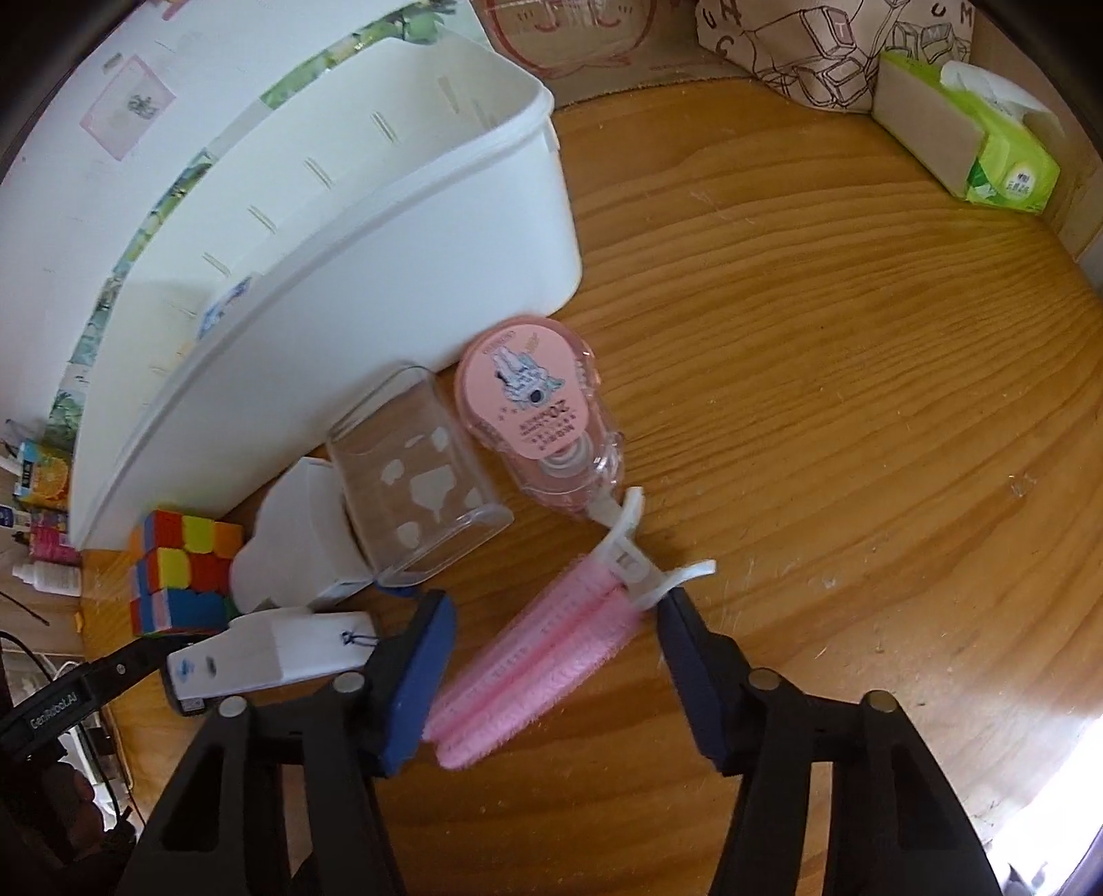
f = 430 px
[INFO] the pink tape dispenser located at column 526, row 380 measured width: 3.9 cm
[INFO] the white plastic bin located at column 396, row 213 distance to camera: 7.9 cm
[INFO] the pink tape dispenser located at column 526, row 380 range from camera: 13.1 cm
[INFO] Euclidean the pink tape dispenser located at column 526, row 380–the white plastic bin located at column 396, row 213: 6.7 cm
